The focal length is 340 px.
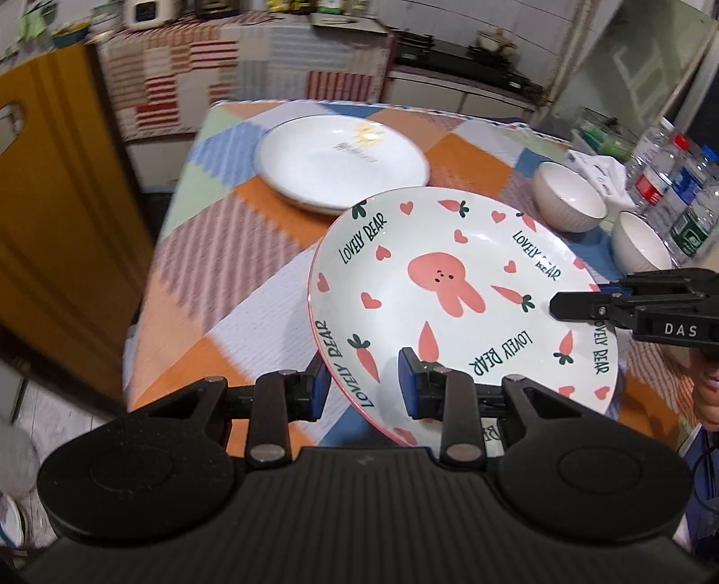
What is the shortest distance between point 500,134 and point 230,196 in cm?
51.4

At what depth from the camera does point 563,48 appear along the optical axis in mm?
923

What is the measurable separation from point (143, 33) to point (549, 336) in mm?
1531

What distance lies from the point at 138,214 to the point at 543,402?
61.4 cm

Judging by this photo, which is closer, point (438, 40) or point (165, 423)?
point (165, 423)

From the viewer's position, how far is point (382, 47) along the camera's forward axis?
1.03 meters

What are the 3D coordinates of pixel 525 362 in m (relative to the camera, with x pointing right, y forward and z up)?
(0.092, 0.172, -0.048)

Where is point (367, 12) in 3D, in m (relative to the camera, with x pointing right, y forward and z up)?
(0.016, 1.204, 1.245)

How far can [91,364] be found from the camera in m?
0.35

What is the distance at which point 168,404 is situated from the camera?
0.07 meters

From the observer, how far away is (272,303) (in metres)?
0.27

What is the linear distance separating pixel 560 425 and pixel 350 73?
1.32 m

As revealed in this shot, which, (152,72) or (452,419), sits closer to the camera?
(452,419)

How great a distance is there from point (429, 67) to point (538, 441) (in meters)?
1.46

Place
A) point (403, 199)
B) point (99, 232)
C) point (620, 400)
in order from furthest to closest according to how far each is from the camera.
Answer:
point (99, 232) > point (620, 400) > point (403, 199)

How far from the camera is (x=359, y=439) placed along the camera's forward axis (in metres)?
0.22

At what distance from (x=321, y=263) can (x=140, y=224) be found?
505 millimetres

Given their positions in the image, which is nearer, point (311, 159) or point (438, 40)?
point (311, 159)

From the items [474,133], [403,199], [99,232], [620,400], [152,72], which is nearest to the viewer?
[403,199]

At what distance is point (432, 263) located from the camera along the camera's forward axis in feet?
0.66

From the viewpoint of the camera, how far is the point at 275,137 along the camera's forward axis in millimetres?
376

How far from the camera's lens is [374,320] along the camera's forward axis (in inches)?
6.73

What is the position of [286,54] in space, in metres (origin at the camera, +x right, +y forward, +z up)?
(-0.281, 0.993, 0.809)
